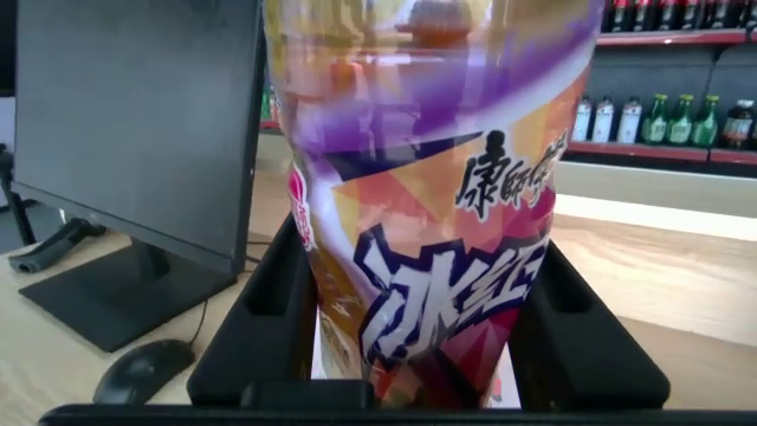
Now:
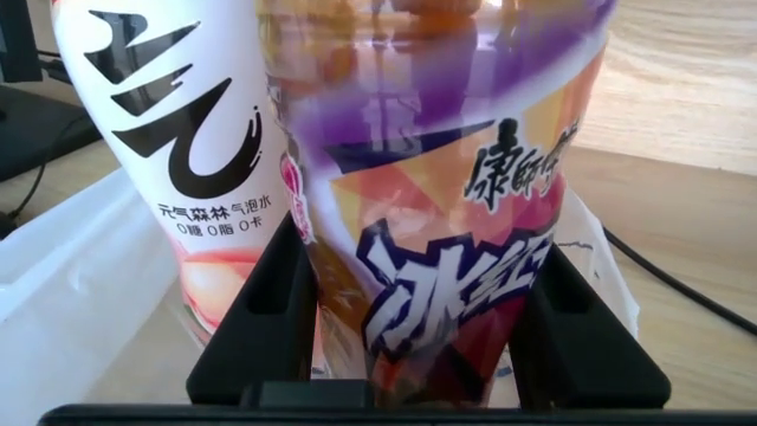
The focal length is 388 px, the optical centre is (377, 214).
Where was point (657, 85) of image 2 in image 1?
[632, 271]
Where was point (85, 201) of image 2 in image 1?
hidden
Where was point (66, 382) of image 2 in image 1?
out of view
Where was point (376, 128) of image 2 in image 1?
moved
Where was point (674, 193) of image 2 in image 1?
[657, 353]
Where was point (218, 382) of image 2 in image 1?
on the gripper
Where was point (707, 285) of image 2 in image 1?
out of view
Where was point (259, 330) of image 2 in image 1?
on the gripper
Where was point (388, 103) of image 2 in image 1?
moved
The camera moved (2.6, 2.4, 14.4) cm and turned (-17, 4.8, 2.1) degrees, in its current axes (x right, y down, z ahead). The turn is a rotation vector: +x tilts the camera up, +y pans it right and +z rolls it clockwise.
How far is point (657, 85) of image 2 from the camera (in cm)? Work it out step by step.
Same point in image 1: (632, 271)
Lens distortion: small
With the camera's turn undone = (632, 271) rotated by (17, -4.8, -2.1) degrees = (588, 147)
Shift in x = 588 - 657 = -69 px
Pixels from centre = 588 - 377 = 211 px
Depth = (focal length * move right - pixels from centre * move ahead) / shift = (388 * 2.6 - 211 * 14.4) / (-69) = (1008.8 - 3038.4) / (-69) = -2029.6 / (-69) = 29.4 cm
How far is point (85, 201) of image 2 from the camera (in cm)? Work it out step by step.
Same point in image 1: hidden, so can't triangulate
Estimated depth ~ 16.2 cm
